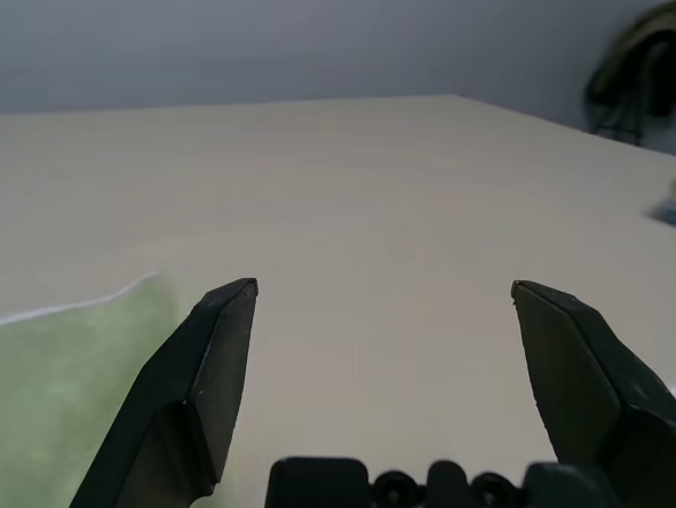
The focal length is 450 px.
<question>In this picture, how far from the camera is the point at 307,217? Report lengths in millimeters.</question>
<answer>465</answer>
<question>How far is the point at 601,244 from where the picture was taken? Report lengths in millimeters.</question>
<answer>450</answer>
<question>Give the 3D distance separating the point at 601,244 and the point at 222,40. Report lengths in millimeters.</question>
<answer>765</answer>
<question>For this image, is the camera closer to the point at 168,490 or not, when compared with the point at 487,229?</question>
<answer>yep</answer>
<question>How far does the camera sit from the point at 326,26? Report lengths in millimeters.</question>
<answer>943</answer>
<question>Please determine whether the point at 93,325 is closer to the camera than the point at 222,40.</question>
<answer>yep</answer>
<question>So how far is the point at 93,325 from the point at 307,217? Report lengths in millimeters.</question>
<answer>265</answer>
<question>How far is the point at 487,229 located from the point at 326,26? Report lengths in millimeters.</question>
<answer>681</answer>
